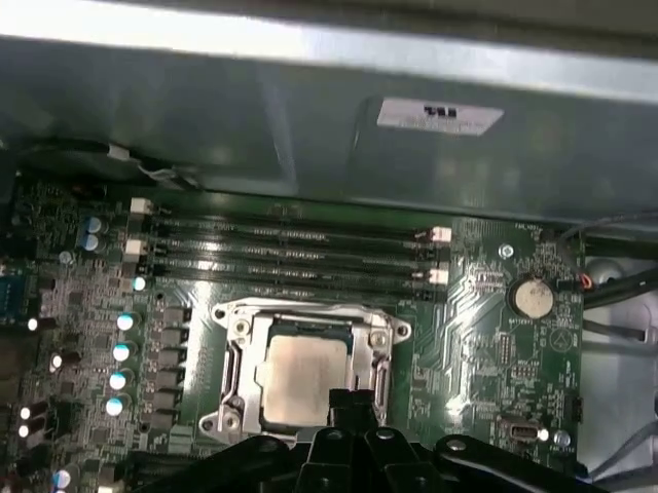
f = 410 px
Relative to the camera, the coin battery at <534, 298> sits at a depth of 20.8 centimeters.
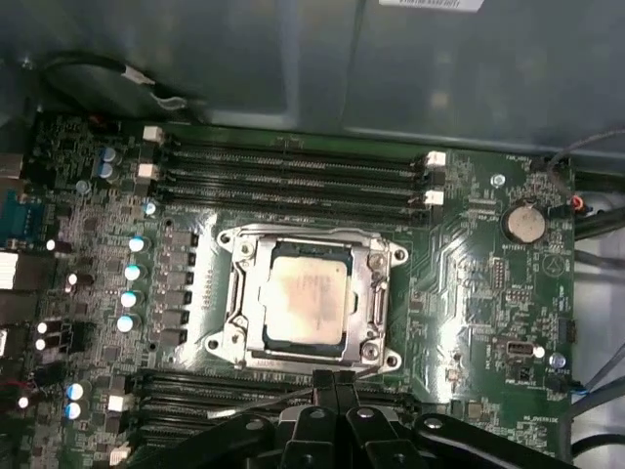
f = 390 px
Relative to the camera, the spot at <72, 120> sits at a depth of 21.7 centimeters.
